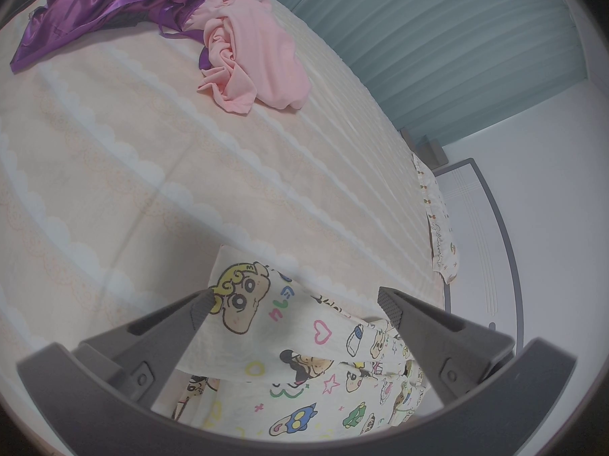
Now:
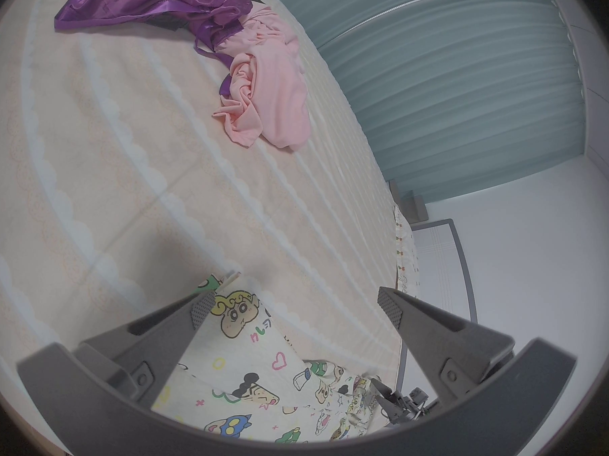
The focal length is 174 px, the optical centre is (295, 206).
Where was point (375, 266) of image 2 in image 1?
[407, 218]
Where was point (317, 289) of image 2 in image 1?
[357, 252]
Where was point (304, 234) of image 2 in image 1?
[331, 195]
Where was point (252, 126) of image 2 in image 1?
[244, 90]
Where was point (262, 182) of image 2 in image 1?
[272, 148]
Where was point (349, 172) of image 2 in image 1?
[360, 125]
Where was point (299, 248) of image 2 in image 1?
[329, 212]
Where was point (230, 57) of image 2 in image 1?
[200, 30]
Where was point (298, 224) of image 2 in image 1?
[322, 186]
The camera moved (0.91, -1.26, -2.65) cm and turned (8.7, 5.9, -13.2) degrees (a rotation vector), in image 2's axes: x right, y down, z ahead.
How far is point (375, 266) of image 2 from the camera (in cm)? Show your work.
In image 1: (407, 218)
Lens distortion: too large to triangulate
Depth by eye ~ 53.2 cm
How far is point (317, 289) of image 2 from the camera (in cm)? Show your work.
In image 1: (357, 252)
Lens distortion: small
Without the rotation = (357, 252) rotated by (-8.7, -5.9, 13.2) degrees = (325, 291)
Disparity in x = 325 - 317 = 8 px, too small to triangulate
Depth by eye ~ 26.2 cm
